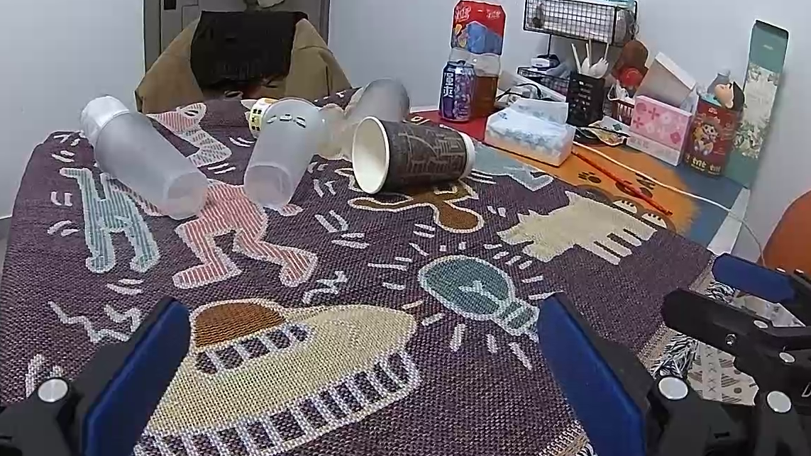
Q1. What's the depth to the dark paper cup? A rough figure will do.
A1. Roughly 0.48 metres.

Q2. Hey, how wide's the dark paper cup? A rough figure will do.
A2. Roughly 0.07 metres.

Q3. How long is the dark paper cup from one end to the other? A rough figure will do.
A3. Roughly 0.15 metres.

